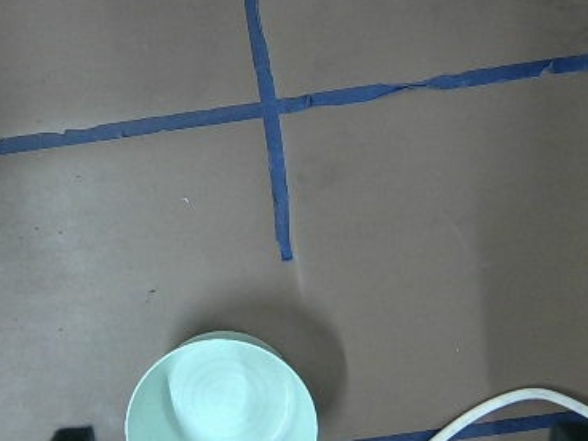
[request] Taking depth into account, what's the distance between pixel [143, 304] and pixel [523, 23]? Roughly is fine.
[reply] That's roughly 30 cm.
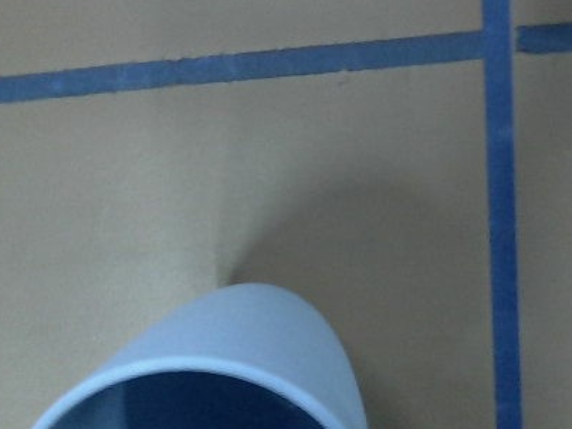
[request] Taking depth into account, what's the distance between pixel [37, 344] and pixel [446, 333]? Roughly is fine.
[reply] That's roughly 17 cm.
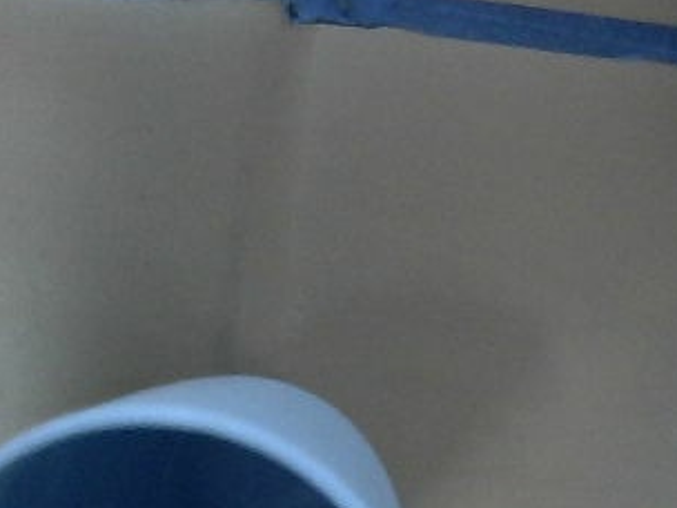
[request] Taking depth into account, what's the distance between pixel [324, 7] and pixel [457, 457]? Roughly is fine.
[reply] That's roughly 11 cm.
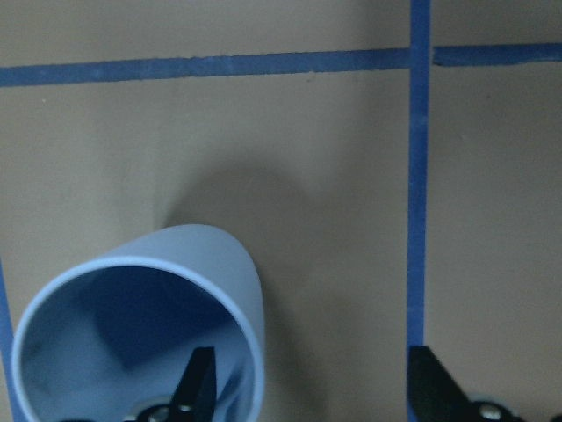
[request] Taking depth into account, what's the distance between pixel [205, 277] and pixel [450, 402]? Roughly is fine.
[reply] That's roughly 8 cm.
